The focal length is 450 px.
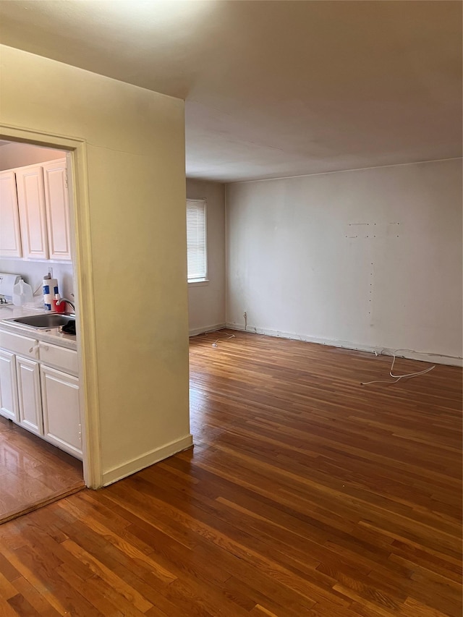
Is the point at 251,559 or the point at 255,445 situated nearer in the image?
the point at 251,559

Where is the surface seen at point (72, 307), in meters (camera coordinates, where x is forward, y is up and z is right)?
(3.99, 0.01, -1.42)

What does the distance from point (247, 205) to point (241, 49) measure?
5017 millimetres

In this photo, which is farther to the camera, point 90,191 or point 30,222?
point 30,222

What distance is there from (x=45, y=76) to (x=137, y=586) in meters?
2.57

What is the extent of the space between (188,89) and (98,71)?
56 centimetres

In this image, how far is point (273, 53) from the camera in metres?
2.28

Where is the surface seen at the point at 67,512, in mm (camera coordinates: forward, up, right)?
(2584, -1185, -951)

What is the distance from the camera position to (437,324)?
5531 mm

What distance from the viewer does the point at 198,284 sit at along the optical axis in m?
7.21

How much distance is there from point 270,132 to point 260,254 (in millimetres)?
3387

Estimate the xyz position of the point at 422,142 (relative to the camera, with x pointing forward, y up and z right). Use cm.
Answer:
(434, 162, 187)

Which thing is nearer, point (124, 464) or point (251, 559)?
point (251, 559)

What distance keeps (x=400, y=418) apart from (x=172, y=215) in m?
2.66

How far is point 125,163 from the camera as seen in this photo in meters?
2.77

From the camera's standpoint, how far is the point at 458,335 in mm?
5395

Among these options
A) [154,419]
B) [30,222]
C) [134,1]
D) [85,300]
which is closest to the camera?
[134,1]

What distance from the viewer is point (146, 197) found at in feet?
9.54

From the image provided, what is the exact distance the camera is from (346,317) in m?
6.34

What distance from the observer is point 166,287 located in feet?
10.2

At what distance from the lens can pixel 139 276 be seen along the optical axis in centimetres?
293

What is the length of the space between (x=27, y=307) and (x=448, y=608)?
4.01 metres

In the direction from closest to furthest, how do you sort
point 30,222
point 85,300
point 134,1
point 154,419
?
point 134,1, point 85,300, point 154,419, point 30,222
